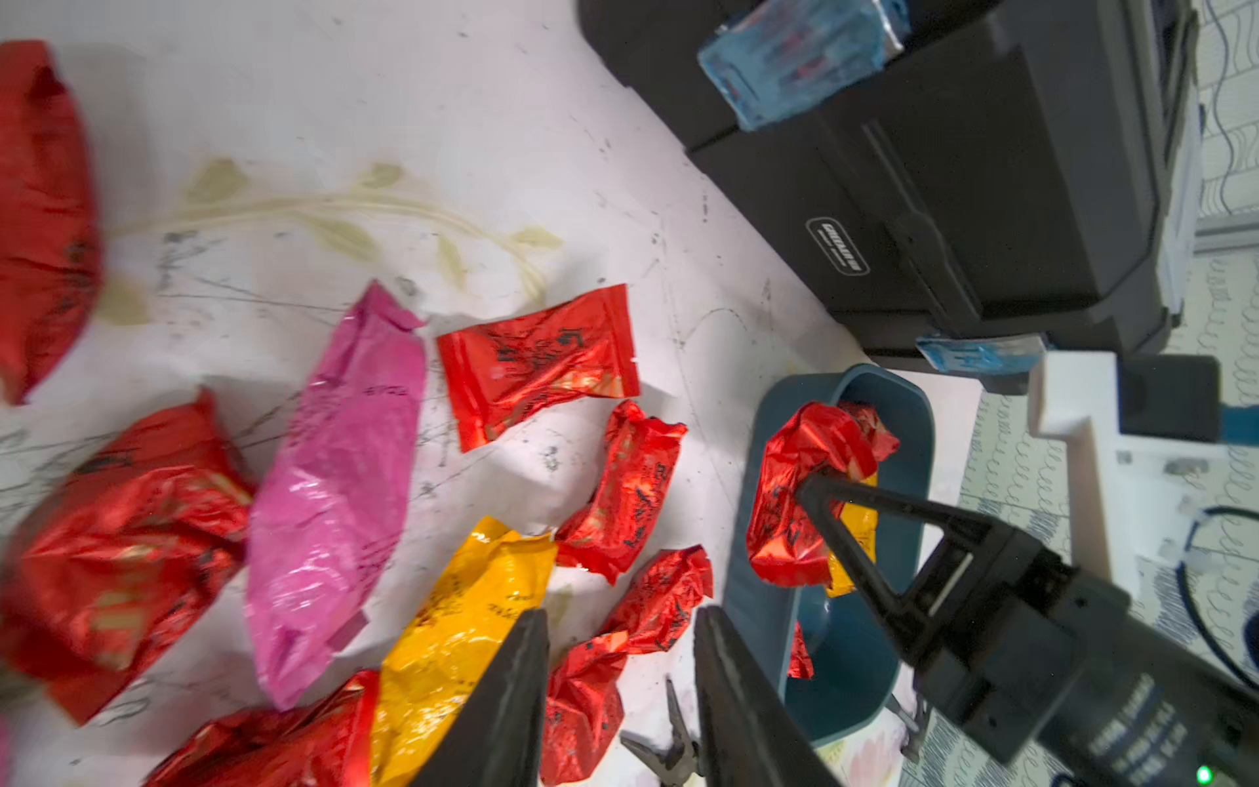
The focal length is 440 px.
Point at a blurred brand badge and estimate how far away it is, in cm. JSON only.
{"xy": [837, 246], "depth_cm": 29.4}
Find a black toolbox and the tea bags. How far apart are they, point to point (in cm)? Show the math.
Black toolbox: pixel (987, 171), depth ≈ 20.5 cm
Tea bags: pixel (538, 364), depth ≈ 22.3 cm
Gap in the image plane ≈ 22.8 cm
Depth gap = 22.3 - 20.5 = 1.8 cm
Distance = √(gap in the image plane² + depth gap²) = √(22.8² + 1.8²) = 22.9 cm
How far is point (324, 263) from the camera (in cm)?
18.6
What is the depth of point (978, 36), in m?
0.16
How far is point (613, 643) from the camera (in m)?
0.24
